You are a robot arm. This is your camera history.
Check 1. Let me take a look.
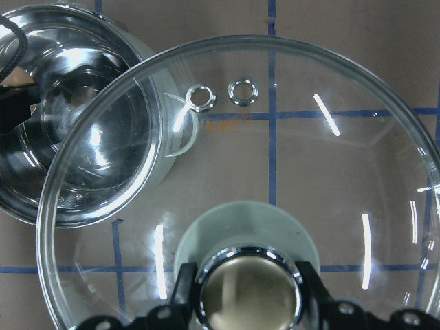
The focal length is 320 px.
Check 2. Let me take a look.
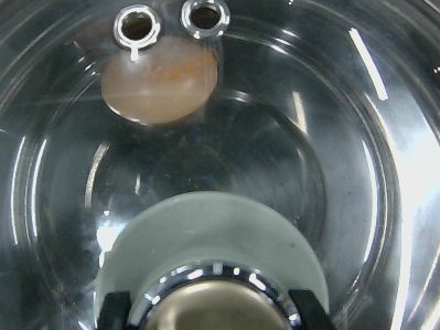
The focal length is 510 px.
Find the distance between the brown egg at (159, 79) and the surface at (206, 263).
12.1 centimeters.

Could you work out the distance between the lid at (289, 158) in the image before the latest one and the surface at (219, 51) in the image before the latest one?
29.9 centimeters.

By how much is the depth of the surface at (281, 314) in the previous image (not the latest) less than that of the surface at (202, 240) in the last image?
2.8 centimeters.

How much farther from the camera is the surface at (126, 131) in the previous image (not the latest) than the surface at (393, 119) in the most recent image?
10.7 centimeters.

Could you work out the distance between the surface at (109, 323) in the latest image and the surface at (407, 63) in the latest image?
15.0 centimeters.

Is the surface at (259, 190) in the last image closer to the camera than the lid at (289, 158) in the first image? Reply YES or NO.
YES.

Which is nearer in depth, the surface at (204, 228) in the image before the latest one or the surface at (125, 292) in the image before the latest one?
The surface at (204, 228) in the image before the latest one.

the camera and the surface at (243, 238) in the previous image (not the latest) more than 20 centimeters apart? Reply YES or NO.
NO.

